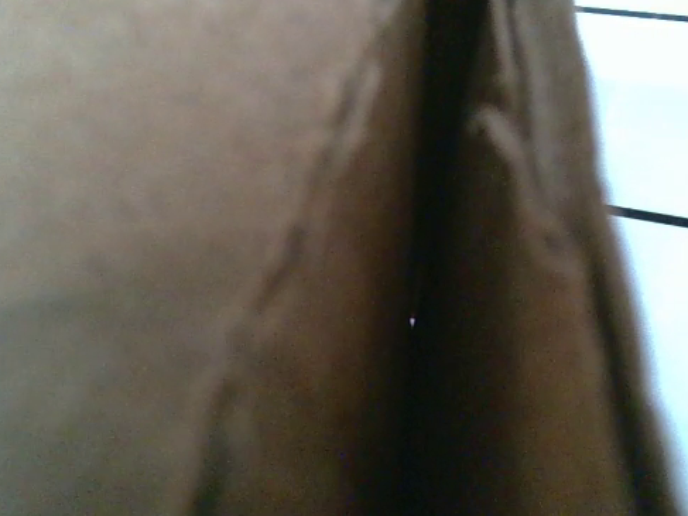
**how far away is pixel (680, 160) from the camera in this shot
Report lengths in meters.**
Around 0.190 meters.

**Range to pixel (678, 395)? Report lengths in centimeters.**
Around 15.6 centimeters.

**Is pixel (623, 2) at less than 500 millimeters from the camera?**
Yes.

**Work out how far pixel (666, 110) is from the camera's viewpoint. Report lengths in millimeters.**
Around 201 millimeters.

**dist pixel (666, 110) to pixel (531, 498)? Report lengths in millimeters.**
Around 186 millimeters.

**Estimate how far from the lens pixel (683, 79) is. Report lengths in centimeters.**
Around 20.6 centimeters.

